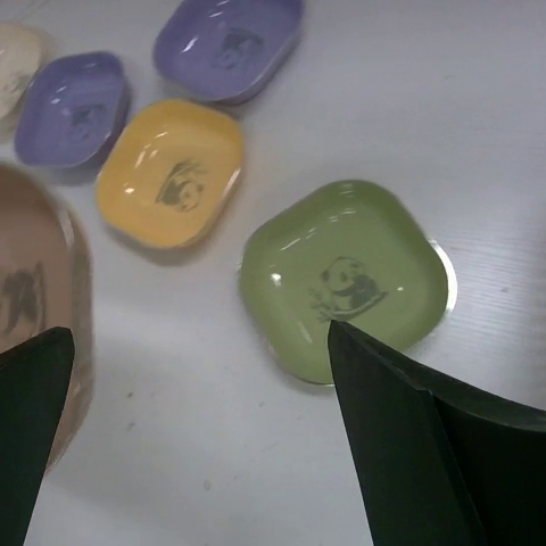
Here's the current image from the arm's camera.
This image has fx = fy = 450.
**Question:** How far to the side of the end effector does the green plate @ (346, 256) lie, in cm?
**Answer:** Right 11.3 centimeters.

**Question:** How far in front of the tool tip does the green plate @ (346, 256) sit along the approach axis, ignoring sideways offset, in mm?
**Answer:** 168 millimeters.

